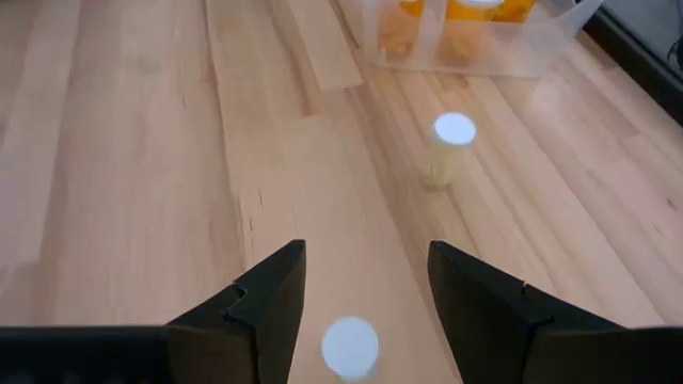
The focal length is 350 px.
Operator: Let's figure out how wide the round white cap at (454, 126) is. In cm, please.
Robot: 2.8 cm
